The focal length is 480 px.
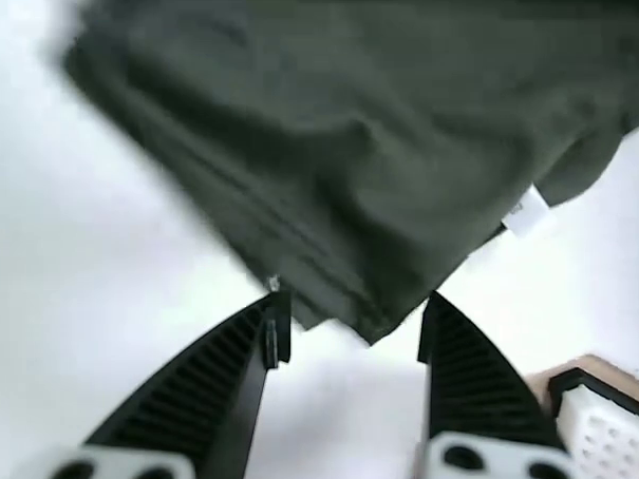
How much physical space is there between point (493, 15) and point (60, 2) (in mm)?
155

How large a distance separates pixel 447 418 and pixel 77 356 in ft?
0.667

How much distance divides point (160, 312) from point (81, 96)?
0.321ft

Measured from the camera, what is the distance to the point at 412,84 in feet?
0.587

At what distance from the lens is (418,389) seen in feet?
0.742

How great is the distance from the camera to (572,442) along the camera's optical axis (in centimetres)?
21.4

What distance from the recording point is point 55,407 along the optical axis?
0.243 meters

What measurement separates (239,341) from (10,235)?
155 mm

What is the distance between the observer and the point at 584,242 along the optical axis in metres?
0.197

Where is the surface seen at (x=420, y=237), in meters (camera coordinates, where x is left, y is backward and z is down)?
(-0.041, -0.194, -0.001)

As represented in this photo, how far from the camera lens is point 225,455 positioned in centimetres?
8.7

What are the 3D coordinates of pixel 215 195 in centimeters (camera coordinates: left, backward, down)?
(4.3, -19.6, -1.8)

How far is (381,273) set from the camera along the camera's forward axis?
8.01 inches

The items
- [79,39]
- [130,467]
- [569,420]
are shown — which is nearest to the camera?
[130,467]

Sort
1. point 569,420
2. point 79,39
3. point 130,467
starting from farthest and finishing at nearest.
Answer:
point 569,420 > point 79,39 > point 130,467

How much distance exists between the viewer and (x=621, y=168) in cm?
18.6

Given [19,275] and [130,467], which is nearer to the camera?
[130,467]

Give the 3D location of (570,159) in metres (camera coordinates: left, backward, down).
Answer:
(-0.096, -0.185, -0.031)

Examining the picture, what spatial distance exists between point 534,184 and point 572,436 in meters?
0.115

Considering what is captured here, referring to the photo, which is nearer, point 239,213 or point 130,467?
point 130,467

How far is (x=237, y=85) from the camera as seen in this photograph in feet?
0.590

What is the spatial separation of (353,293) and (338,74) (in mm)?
91
